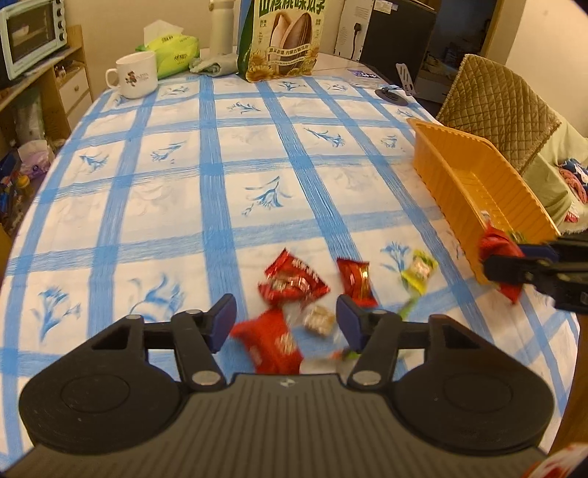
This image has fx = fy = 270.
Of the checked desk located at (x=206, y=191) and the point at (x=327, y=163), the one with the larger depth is the point at (x=327, y=163).
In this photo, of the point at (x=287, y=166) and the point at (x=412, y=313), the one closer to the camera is the point at (x=412, y=313).
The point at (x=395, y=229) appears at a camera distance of 29.9 centimeters.
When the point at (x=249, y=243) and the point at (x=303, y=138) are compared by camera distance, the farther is the point at (x=303, y=138).
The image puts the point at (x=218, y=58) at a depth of 51.8 centimeters.
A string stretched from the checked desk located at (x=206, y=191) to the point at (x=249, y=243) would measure 8.7 centimeters.
